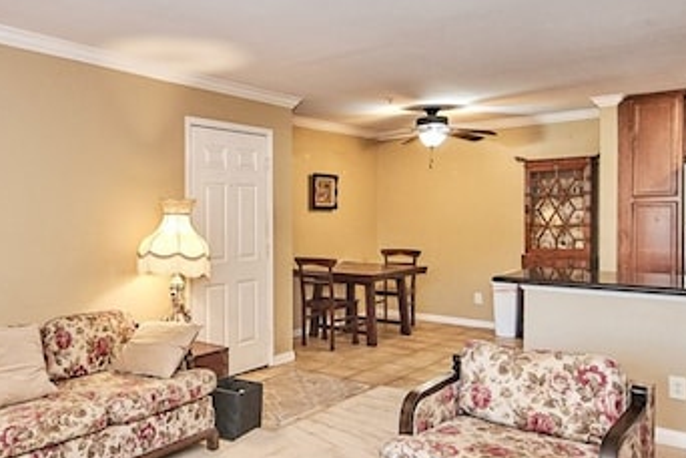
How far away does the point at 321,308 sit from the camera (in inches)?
270

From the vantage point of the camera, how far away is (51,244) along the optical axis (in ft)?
12.3

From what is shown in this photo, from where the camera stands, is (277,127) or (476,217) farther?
(476,217)

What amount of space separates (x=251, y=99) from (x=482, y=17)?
2317 millimetres

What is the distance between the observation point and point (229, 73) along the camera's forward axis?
4.77 meters

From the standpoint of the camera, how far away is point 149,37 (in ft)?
12.3

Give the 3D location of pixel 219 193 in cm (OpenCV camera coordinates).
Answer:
(-105, -29, 514)

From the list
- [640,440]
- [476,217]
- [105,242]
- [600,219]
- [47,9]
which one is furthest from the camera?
[476,217]

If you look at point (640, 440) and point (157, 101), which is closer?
point (640, 440)

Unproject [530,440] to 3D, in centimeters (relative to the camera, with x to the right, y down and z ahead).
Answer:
(75, 88, 271)

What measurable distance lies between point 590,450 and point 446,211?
589 cm

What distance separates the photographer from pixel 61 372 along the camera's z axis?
11.1ft

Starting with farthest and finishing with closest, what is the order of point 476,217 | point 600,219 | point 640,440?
point 476,217
point 600,219
point 640,440

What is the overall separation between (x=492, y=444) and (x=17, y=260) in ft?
9.26

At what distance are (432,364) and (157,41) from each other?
3880 mm

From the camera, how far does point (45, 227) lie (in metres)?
3.71

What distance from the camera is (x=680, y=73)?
538 centimetres

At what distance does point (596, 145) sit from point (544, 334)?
3612 mm

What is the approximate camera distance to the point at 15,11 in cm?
316

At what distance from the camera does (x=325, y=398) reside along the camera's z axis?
4.80 meters

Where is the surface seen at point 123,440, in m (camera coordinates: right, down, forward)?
(-1.16, 1.11, 3.08)

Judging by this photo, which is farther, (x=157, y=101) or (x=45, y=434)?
(x=157, y=101)

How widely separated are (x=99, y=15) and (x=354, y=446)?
115 inches
